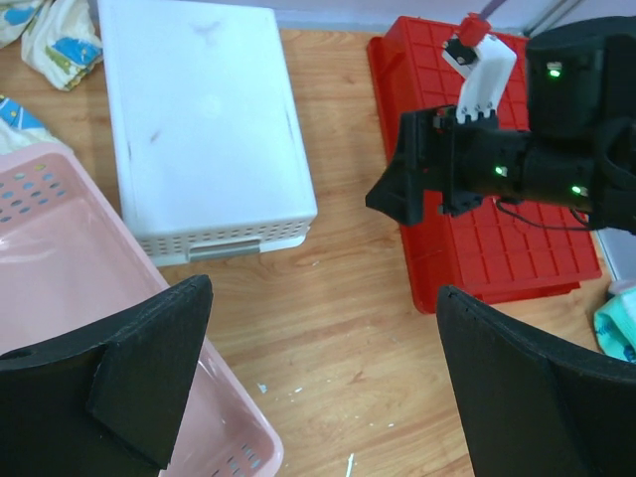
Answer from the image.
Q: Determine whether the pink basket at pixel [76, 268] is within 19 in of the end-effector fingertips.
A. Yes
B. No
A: A
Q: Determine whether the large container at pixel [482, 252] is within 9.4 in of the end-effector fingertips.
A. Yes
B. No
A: B
